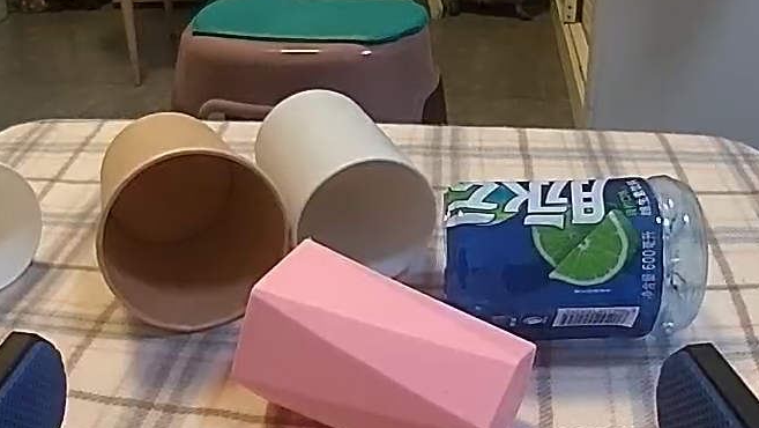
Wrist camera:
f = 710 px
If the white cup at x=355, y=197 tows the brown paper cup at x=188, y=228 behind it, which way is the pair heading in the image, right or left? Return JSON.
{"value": "right"}
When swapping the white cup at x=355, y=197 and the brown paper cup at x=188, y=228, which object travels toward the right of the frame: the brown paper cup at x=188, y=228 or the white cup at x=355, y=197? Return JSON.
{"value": "the brown paper cup"}
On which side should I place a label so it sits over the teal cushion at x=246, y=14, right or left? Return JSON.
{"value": "left"}
